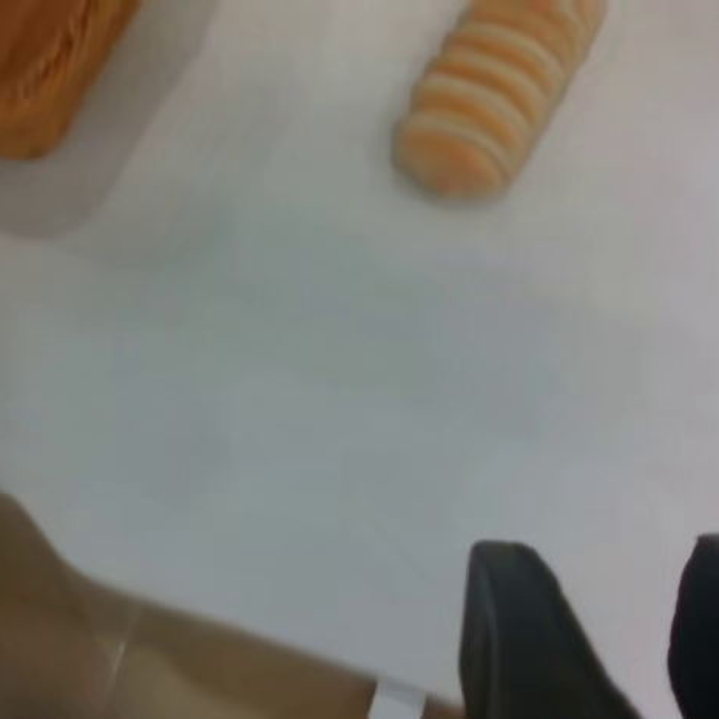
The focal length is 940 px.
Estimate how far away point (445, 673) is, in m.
0.395
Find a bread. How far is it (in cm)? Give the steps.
Position in the image: (483, 101)
Endpoints: (440, 51), (550, 114)
Size in pixels = √((550 − 440)² + (114 − 51)²) = 127 px
Actual size ≈ 6.0 cm
Distance = focal length × actual size / size in pixels = 940 × 6.0 / 127 = 44.4 cm
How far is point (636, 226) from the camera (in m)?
0.459
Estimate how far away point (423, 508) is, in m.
0.416
